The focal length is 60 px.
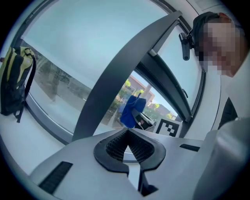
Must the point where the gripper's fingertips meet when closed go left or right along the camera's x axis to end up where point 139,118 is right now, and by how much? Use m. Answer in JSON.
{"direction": "right", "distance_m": 0.042}

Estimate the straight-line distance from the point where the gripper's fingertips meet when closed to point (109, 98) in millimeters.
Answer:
117

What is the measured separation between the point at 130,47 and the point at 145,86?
0.252 meters

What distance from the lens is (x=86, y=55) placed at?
8.30 inches

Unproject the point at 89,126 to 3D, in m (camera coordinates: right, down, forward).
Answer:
(-0.143, 0.107, 0.197)

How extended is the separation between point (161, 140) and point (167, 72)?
34.1 cm

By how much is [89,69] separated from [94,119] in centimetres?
22.6

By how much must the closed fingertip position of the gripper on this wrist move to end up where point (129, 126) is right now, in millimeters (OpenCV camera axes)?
(6, 65, 132)

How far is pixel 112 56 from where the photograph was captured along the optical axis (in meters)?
0.230

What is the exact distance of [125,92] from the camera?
35.3 cm

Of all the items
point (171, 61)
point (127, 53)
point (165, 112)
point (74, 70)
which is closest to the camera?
point (127, 53)

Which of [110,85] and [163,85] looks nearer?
[110,85]

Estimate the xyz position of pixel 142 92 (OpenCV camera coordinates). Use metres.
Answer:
(0.107, -0.042, 0.382)

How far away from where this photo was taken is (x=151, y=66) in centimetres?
24.7

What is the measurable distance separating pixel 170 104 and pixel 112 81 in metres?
0.509

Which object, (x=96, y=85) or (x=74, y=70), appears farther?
(x=74, y=70)

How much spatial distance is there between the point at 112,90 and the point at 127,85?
0.173m

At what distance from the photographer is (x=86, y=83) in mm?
258

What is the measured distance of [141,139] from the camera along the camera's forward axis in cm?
7.0

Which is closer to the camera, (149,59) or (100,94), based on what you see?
(100,94)

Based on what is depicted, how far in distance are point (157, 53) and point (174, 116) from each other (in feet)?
2.254

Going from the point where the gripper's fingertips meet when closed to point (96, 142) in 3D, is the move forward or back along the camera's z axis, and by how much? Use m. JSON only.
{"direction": "back", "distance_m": 0.054}

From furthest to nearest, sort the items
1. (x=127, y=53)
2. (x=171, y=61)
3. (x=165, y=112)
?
(x=165, y=112) → (x=171, y=61) → (x=127, y=53)

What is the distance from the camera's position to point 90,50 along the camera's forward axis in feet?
0.675

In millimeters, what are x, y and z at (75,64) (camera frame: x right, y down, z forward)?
(-249, -173, 214)

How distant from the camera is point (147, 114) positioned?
1.511 ft

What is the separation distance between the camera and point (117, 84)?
0.187 m
